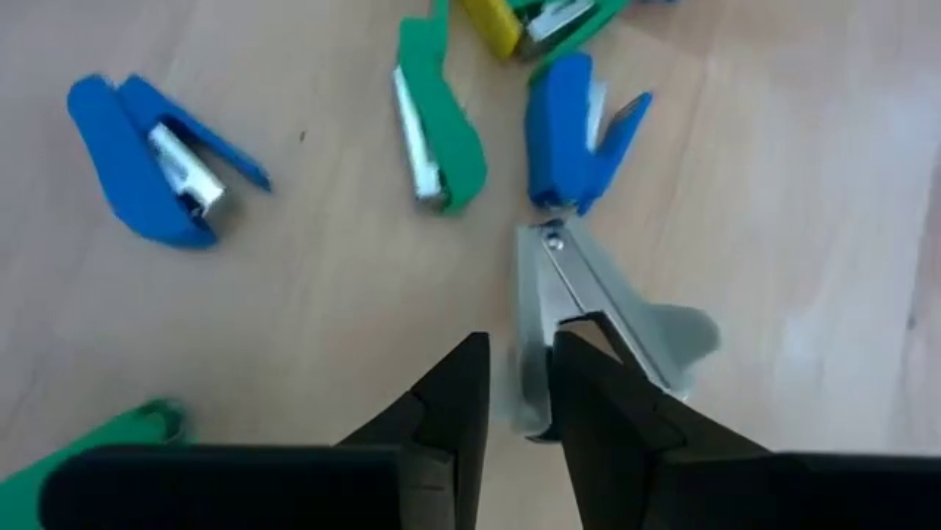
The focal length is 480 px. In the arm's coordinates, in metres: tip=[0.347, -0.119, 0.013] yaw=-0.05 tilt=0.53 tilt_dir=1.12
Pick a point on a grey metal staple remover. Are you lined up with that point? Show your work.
Grey metal staple remover: pixel (596, 312)
Where the gripper would land: (515, 352)
Gap right in the image ≈ 0.021 m
Gap up in the image ≈ 0.010 m
Image right, in the arm's axes = (cos(yaw), sin(yaw)) = (cos(-0.05), sin(-0.05)) = (0.999, -0.050)
Image up, in the arm's axes = (-sin(yaw), cos(yaw)) = (0.050, 0.999)
Move = gap right × image right + gap up × image up = 0.021 × (0.999, -0.050) + 0.010 × (0.050, 0.999) = (0.021, 0.009) m
Target = tip + move = (0.347, -0.119) + (0.021, 0.009) = (0.368, -0.110) m
Length of the move = √(0.021² + 0.009²) = 0.023 m
Lined up (within 0.02 m)? 0.023 ≥ 0.02, so no
